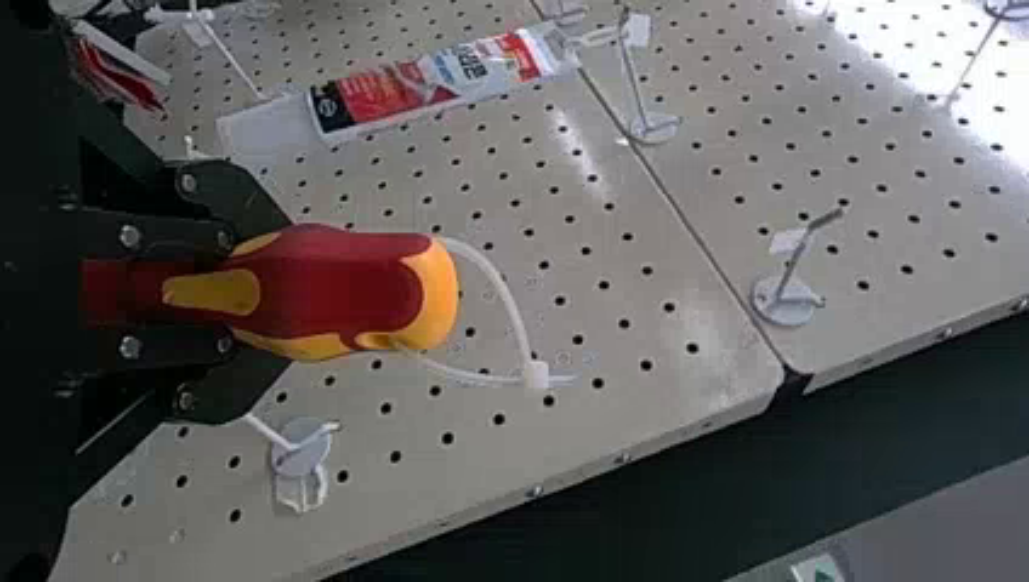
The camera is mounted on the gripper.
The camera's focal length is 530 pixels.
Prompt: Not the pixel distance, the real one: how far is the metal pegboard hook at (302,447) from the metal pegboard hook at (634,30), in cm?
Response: ~31.2 cm

